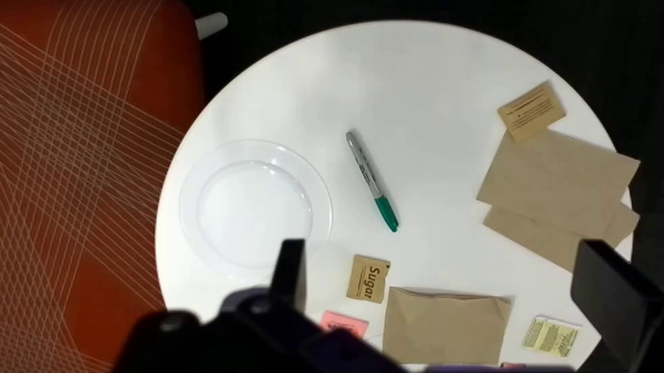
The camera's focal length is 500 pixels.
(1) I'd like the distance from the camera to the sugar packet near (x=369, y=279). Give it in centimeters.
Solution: 64.2 centimeters.
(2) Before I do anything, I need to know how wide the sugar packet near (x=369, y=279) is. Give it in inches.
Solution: 1.8 inches.
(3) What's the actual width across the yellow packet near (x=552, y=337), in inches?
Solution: 2.6 inches.
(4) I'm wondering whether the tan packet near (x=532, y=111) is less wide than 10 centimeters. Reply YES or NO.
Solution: YES.
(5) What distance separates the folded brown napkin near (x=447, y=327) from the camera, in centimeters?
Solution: 66.4 centimeters.
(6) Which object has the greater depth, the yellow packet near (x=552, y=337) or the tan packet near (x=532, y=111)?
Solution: The yellow packet.
